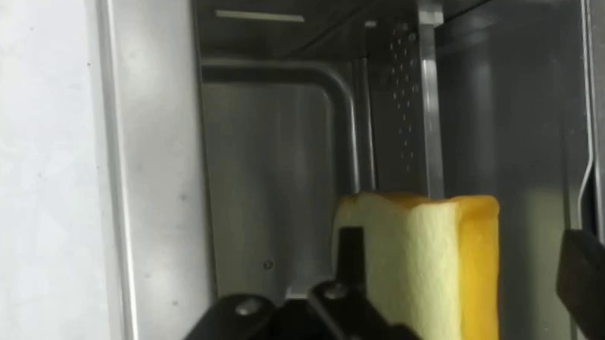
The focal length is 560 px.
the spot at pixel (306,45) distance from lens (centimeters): 33.6
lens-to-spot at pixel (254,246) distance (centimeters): 39.5
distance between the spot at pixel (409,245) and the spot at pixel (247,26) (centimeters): 14.0
